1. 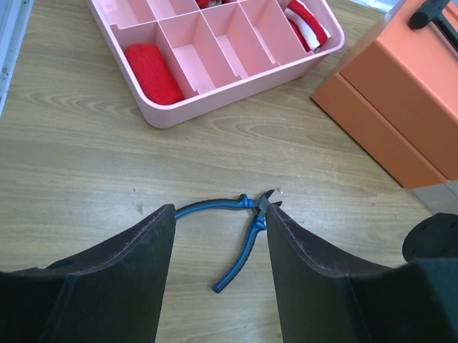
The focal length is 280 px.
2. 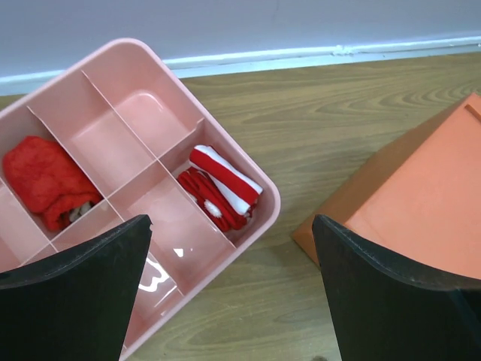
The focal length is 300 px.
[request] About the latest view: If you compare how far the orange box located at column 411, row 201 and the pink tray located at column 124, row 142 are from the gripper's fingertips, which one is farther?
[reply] The pink tray.
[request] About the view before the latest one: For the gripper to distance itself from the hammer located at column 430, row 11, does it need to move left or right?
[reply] Left.
